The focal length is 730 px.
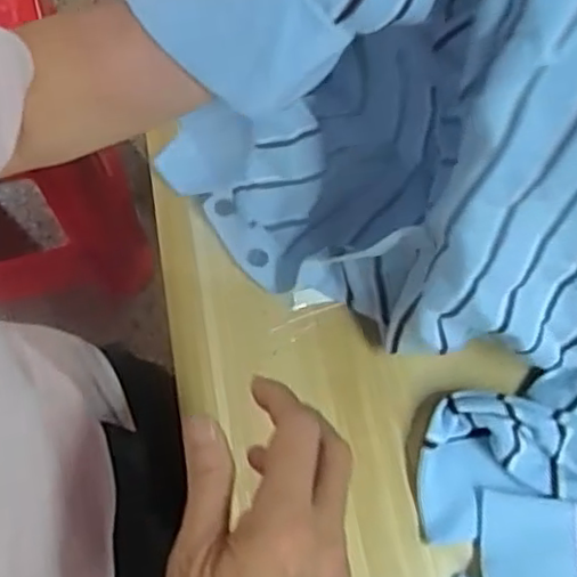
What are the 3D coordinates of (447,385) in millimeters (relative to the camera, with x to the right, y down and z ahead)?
(116, 67, 557)

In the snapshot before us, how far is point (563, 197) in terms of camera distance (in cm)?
43.4

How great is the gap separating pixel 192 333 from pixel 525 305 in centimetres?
23.4

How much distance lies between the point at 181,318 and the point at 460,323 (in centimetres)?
20.0

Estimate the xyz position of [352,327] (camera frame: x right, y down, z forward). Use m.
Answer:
(0.048, 0.026, 0.566)

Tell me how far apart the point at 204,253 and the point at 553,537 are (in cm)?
30.5

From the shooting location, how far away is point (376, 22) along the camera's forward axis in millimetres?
386

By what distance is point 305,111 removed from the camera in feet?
1.796

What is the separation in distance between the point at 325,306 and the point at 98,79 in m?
0.253

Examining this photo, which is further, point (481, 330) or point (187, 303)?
point (187, 303)

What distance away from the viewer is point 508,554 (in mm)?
517

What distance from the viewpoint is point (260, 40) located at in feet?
1.260

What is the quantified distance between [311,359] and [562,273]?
0.620ft

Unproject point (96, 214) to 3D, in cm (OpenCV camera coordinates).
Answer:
(-28.7, -11.4, 107.0)

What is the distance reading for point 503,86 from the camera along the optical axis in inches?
15.16

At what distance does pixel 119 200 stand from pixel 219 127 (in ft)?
1.768

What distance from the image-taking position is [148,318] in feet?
4.246

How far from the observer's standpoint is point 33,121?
39.9 centimetres

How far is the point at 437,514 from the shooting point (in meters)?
0.520

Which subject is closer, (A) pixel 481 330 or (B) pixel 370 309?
(A) pixel 481 330
